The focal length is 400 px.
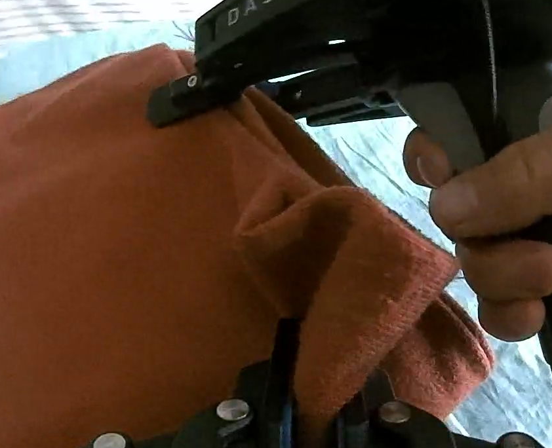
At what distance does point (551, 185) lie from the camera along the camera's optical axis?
79 millimetres

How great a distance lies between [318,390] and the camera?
81 mm

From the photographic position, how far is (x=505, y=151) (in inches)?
3.29

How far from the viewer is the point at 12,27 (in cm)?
33.4

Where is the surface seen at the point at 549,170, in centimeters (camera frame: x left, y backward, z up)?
(-6.3, -7.8, 1.3)

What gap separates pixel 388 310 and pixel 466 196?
3.4 cm

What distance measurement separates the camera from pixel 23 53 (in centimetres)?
34.1

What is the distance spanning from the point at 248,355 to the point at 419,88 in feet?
0.304

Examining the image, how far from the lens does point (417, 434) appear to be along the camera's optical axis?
0.217 ft

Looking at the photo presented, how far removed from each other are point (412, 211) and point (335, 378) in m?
0.177

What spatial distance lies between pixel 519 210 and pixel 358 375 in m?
0.053

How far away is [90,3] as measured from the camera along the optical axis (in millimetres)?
363

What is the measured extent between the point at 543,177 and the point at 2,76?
1.433 ft

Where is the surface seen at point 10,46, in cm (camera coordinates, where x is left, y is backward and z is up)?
(29.4, -34.0, 19.0)

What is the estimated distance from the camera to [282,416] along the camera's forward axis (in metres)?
0.078

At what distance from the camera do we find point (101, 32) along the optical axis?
1.238 feet

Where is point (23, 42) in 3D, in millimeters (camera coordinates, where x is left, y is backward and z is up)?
(281, -349, 197)
